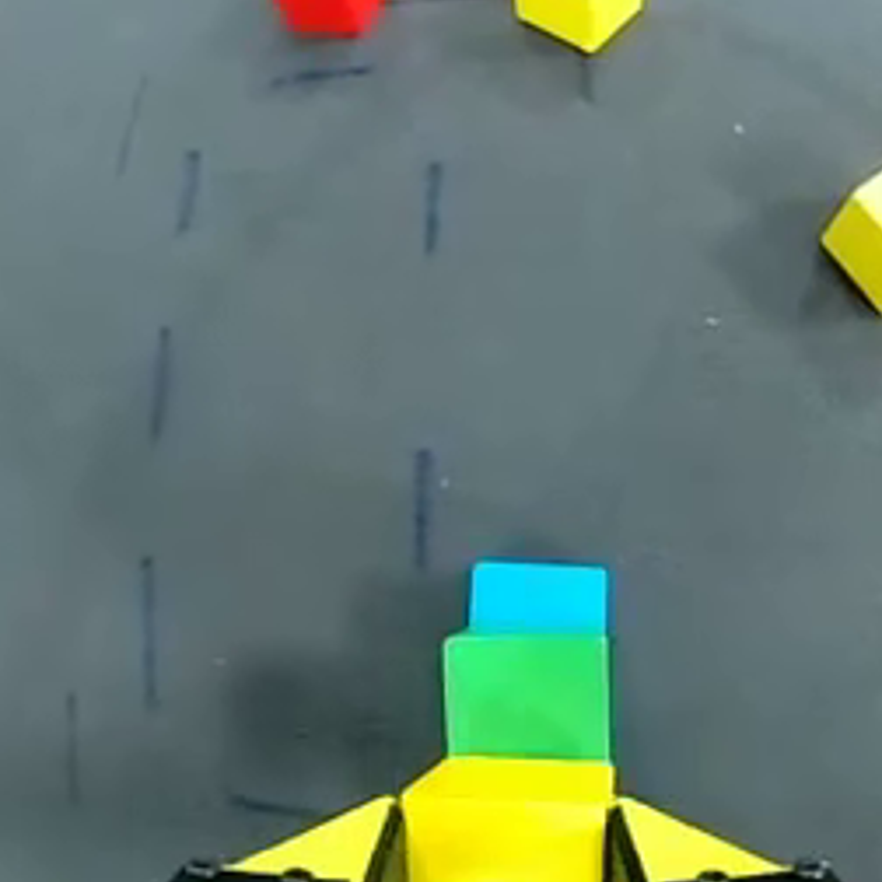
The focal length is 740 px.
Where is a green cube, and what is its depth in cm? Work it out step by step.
Pixel: (526, 698)
Opposite edges: (446, 698), (607, 698)
Size in the image = 607 - 446 = 161 px
Physical size ≈ 2.9 cm
Distance = focal length · physical size / size in the image = 740 · 2.9 / 161 = 13.3 cm
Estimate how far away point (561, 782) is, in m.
0.111
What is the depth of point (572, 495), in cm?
19.2
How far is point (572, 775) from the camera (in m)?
0.115
